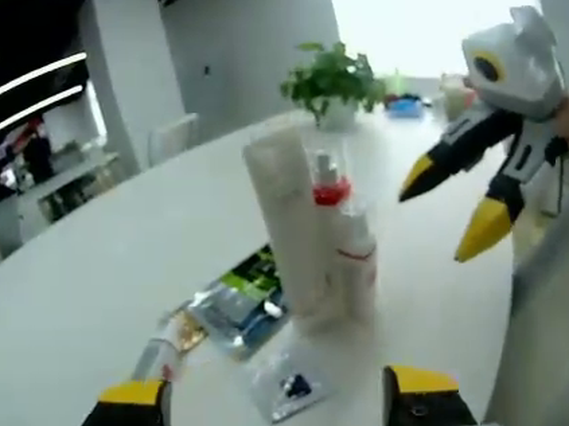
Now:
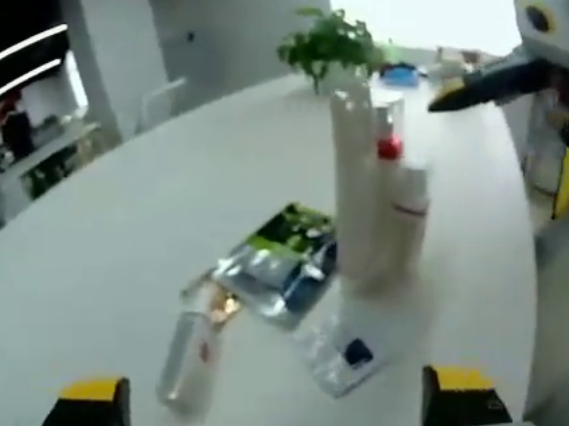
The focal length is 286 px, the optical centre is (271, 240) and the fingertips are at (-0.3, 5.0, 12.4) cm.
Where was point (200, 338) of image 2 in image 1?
[163, 362]
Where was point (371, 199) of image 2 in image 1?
[312, 244]
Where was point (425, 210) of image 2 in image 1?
[369, 253]
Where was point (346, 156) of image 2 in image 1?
[275, 205]
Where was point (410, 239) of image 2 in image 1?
[356, 281]
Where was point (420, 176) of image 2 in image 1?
[359, 221]
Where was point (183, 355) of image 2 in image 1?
[146, 374]
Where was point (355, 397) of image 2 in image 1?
out of view
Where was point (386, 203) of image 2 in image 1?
[329, 247]
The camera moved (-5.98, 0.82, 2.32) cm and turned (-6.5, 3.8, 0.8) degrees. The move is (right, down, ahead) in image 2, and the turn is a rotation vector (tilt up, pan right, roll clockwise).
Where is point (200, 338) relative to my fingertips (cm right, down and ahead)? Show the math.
Same point in image 1: (163, 362)
Lens distortion: too large to triangulate
Depth by eye: about 22.4 cm
Right of the camera: about -5.9 cm
Down from the camera: about 8.1 cm
From the fingertips = (right, down, depth) - fingertips = (-5.9, 8.1, 22.4) - (-0.3, 5.0, 12.4) = (-5.6, 3.1, 10.0) cm
Between the fingers? no
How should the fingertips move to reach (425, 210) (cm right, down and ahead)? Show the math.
Same point in image 1: (369, 253)
Lens distortion: too large to triangulate
Depth by eye: about 20.4 cm
Right of the camera: about 12.3 cm
Down from the camera: about -2.4 cm
From the fingertips = (right, down, depth) - fingertips = (12.3, -2.4, 20.4) - (-0.3, 5.0, 12.4) = (12.6, -7.4, 8.0) cm
Between the fingers? no
